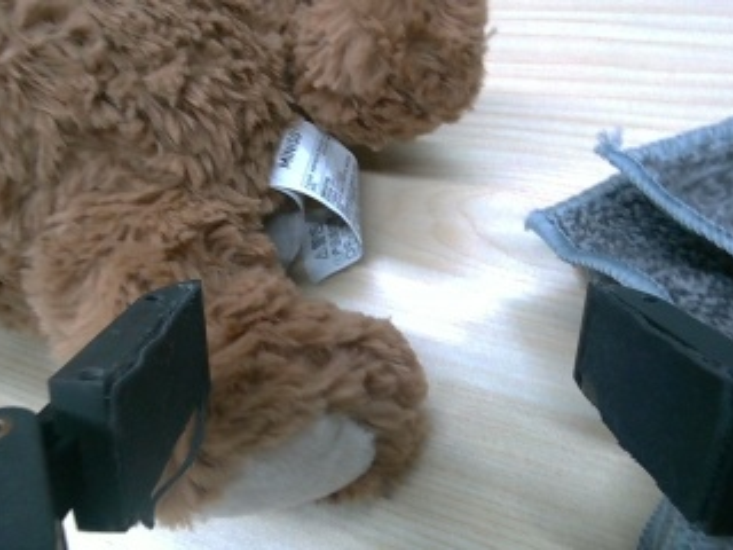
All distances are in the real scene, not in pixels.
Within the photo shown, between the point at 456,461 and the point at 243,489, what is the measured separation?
6.7cm

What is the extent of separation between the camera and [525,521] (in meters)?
0.14

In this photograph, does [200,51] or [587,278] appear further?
[587,278]

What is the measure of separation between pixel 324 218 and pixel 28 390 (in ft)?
0.44

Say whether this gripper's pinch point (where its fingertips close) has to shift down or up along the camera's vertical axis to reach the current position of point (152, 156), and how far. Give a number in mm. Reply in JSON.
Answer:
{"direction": "up", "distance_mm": 38}

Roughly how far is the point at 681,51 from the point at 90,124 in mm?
232

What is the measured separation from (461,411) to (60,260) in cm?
12.3

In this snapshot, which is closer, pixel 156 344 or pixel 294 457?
pixel 156 344

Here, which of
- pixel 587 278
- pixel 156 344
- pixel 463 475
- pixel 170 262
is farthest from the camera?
pixel 587 278

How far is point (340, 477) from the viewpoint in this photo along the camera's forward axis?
0.435 ft

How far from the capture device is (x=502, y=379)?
164mm

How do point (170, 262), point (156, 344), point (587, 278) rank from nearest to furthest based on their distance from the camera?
point (156, 344) < point (170, 262) < point (587, 278)

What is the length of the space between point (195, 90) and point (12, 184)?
0.175 ft

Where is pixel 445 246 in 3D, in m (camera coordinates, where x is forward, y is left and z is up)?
(0.190, -0.030, 0.011)

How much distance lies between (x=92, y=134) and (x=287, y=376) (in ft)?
0.27

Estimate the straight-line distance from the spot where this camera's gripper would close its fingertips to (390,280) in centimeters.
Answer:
7.5

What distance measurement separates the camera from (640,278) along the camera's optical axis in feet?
0.43

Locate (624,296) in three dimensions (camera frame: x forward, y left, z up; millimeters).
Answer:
(87, -44, -4)

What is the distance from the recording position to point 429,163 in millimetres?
209

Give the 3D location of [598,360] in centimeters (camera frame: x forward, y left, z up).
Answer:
(9.0, -4.1, -1.5)

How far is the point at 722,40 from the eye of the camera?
21.5 cm

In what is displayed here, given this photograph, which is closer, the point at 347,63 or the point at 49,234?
the point at 49,234

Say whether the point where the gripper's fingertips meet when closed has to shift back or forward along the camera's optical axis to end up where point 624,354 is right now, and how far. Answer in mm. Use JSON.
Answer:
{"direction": "back", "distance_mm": 29}

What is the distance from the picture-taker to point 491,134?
0.694ft

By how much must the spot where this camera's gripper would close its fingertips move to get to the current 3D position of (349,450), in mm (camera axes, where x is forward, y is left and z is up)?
(16, 9, -39)

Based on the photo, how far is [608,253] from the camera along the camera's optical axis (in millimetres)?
140

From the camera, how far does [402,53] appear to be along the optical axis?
0.15 meters
